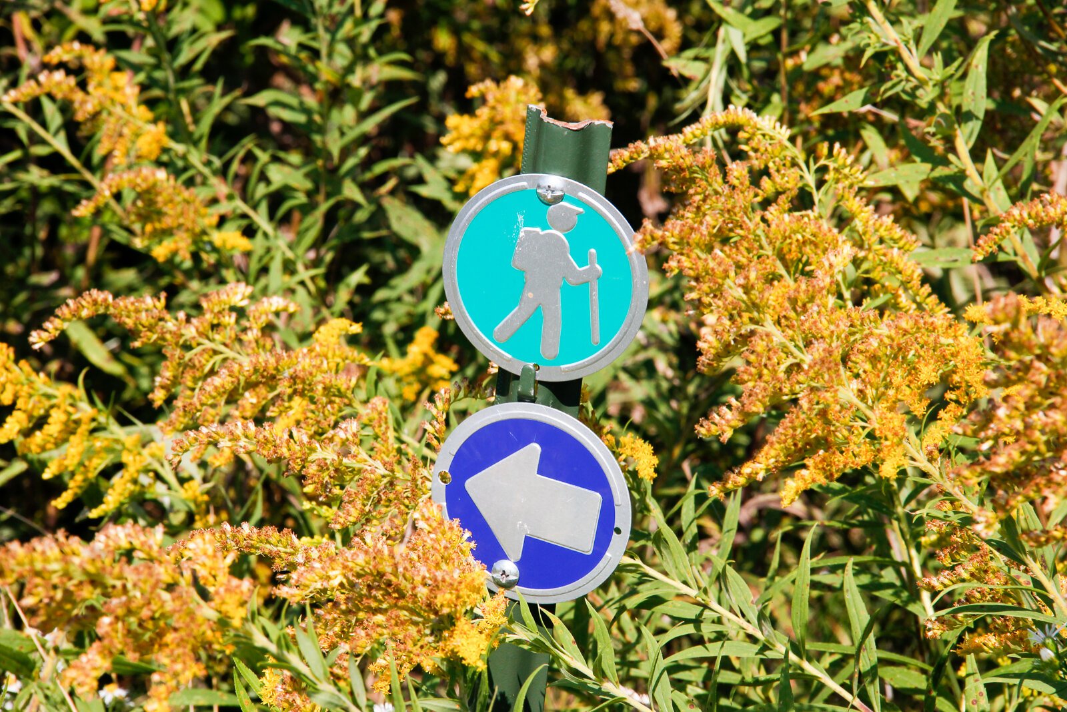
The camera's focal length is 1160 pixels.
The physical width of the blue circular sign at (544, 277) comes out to 104 millimetres.
